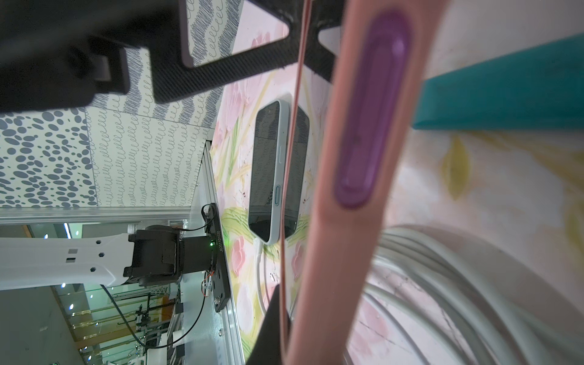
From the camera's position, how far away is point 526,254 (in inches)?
3.02

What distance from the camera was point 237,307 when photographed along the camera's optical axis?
31.9 centimetres

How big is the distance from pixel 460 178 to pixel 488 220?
1.9cm

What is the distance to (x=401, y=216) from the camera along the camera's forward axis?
0.117m

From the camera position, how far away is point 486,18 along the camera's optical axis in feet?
0.297

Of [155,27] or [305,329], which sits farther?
[155,27]

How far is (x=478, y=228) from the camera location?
88 mm

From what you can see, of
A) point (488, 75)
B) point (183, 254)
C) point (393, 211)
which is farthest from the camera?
point (183, 254)

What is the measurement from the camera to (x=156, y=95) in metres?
0.091

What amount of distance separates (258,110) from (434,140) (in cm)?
23.5

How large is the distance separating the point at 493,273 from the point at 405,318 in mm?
48

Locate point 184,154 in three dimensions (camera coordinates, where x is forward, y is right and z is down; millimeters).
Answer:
(607, -311, -65)

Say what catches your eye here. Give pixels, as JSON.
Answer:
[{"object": "purple cutout", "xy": [370, 126]}]

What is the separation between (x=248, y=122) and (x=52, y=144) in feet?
1.633

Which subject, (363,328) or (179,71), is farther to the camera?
(363,328)

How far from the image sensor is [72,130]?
46.2 centimetres

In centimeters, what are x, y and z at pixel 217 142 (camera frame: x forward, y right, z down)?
(49.1, -17.2, -8.0)

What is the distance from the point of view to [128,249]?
321 mm
